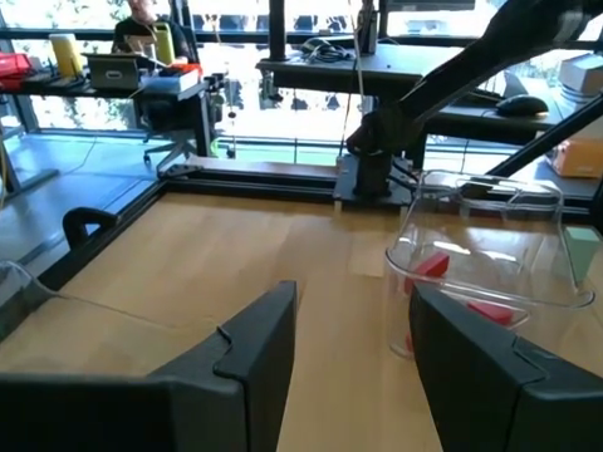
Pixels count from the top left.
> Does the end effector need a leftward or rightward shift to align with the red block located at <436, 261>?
Right.
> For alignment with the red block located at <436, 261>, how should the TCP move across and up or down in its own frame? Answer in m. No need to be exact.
Right by 0.15 meters and down by 0.16 meters.
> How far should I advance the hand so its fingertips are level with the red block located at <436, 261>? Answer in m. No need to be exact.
0.38 meters.
